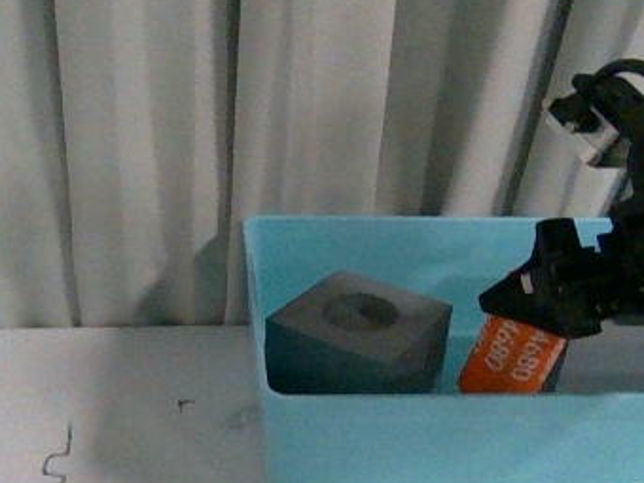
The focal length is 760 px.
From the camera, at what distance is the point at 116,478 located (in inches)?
17.94

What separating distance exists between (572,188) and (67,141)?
38.6 cm

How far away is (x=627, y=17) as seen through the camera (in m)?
0.567

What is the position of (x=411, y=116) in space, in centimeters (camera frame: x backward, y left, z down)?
(-58.8, -6.5, -9.1)

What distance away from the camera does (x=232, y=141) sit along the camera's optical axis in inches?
22.40

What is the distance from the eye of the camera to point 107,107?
52.5 cm

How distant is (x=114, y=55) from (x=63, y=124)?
0.065 m

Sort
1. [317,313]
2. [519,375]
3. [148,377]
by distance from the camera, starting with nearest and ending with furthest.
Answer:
[519,375] → [317,313] → [148,377]

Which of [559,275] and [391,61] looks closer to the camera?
[559,275]

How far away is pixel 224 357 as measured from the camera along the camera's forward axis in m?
0.592

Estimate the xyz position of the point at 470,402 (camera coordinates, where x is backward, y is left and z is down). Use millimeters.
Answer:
(-387, -75, 82)

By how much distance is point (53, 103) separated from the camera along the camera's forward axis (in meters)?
0.531

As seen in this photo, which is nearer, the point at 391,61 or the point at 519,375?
the point at 519,375

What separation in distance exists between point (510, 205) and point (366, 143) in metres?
0.142

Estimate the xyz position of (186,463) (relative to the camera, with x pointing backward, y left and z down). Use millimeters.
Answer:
(-474, 88, 144)

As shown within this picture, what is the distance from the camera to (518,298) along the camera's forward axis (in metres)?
0.431

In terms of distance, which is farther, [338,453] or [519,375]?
[519,375]

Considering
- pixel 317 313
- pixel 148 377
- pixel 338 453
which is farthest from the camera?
pixel 148 377

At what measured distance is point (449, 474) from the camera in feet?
1.360

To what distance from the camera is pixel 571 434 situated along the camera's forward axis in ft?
1.339

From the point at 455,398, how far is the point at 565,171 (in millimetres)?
288

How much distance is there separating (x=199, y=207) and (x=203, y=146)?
0.160ft

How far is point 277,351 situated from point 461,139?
0.226m
